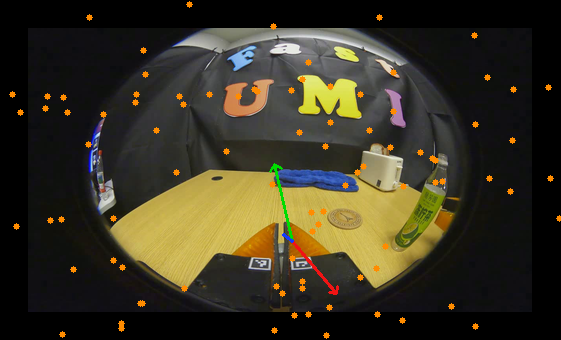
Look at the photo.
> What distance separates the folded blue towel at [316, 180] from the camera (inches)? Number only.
18.0
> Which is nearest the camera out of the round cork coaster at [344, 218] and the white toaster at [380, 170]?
round cork coaster
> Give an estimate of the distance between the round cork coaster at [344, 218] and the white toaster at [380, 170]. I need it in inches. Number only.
12.1
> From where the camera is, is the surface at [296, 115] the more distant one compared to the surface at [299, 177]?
Yes
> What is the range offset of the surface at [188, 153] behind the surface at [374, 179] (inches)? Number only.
9.4
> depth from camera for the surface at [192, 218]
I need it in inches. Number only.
9.0
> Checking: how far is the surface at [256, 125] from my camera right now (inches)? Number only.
23.6
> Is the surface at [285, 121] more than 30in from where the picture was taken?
No
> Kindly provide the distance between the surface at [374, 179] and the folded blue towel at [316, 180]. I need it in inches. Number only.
10.4
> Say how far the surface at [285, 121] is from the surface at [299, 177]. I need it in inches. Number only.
13.0
